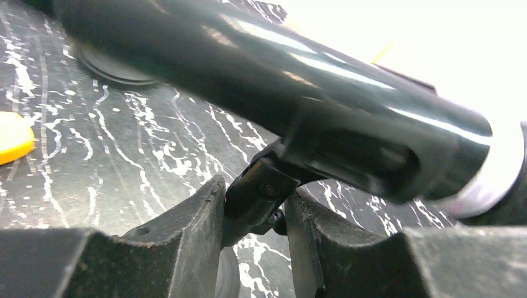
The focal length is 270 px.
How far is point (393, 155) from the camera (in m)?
0.08
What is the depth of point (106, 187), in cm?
25.8
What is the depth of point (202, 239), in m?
0.09
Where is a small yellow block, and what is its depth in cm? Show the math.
Position in the image: (17, 136)
Edge pixels: (17, 113), (17, 158)
Apparent size = 158 − 113 = 45 px
True size ≈ 4.1 cm
Depth = focal length × true size / apparent size = 270 × 4.1 / 45 = 24.6 cm
